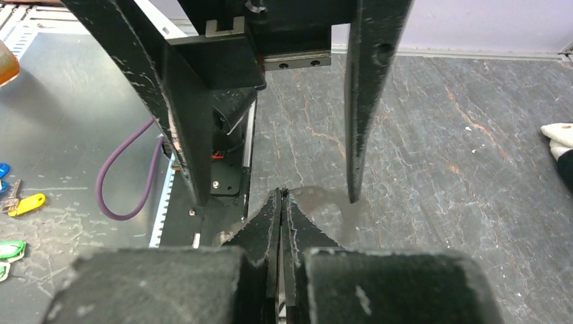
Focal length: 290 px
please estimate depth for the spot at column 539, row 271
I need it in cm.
40.3 centimeters
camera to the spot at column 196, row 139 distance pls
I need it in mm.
168 millimeters
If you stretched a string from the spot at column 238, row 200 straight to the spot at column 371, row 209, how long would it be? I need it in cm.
20.0 centimeters
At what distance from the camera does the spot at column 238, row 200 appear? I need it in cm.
43.9 centimeters
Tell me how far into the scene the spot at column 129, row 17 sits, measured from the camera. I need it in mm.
117 millimeters
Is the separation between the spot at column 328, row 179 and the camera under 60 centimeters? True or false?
True
